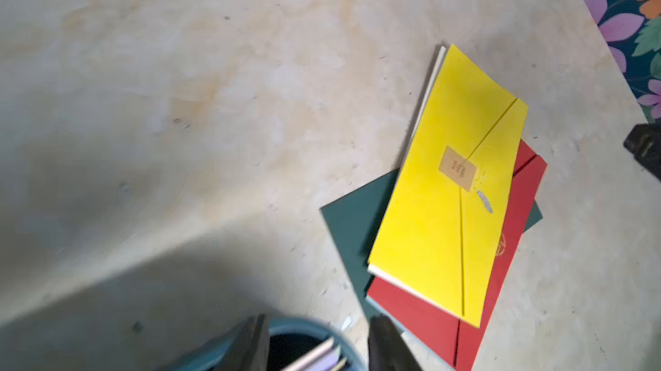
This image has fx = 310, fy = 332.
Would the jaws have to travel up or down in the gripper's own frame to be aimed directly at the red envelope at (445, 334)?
It's down in the gripper's frame.
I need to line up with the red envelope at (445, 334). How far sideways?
9.9 cm to the right or so.
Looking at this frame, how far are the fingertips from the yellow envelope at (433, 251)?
Close to 18.9 cm.
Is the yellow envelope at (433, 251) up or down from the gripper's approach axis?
Go down.
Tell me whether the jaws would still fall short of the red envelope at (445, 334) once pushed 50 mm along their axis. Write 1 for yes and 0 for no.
1
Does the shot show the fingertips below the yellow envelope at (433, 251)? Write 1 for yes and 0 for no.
1.
